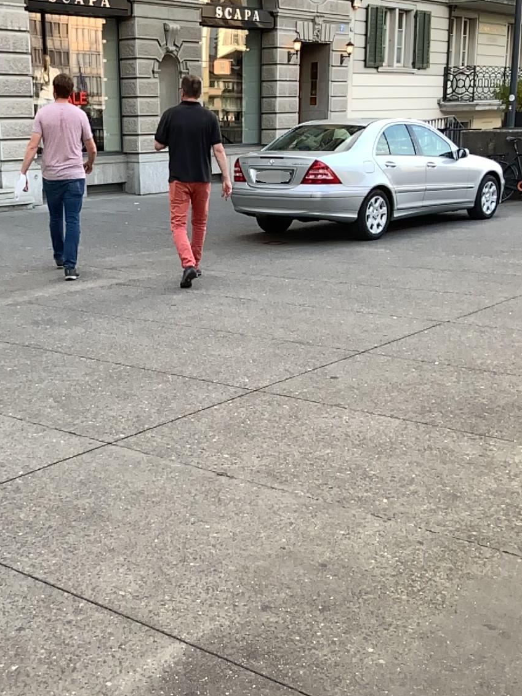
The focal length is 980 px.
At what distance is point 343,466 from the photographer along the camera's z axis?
419 centimetres

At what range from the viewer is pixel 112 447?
442cm

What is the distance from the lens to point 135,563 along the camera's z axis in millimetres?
3263

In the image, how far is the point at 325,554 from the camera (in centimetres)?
334

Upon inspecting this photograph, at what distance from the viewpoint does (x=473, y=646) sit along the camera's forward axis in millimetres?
2748

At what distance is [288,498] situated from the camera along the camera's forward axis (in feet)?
12.6

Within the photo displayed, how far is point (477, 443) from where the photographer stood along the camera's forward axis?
4454 mm

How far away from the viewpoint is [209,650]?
2722 mm
